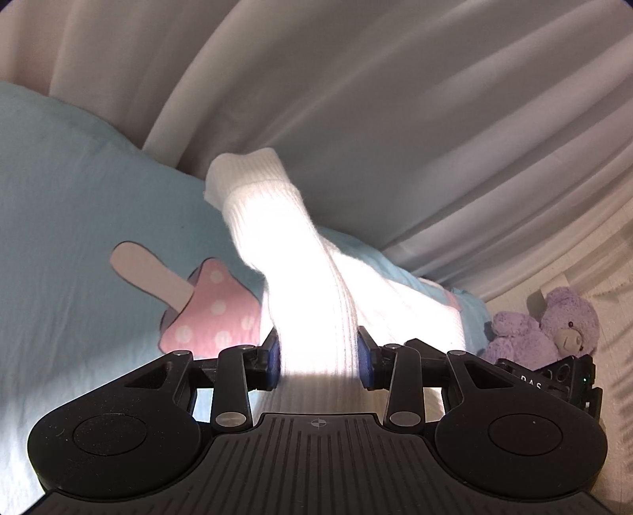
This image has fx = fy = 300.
> At what distance from the camera does the light blue sheet at (x=79, y=197) appear?
7.7 inches
> What distance is the purple teddy bear at (x=550, y=329) from the camera at?
20.0 inches
> what depth is the curtain at (x=396, y=119) at
13.9 inches
> Depth estimate for point (x=517, y=111), please.
13.0 inches
> How distant is point (x=265, y=118) from the light blue sheet at (x=79, y=197)?
9.4 inches
> Quick one: depth of point (x=162, y=342)?
7.2 inches
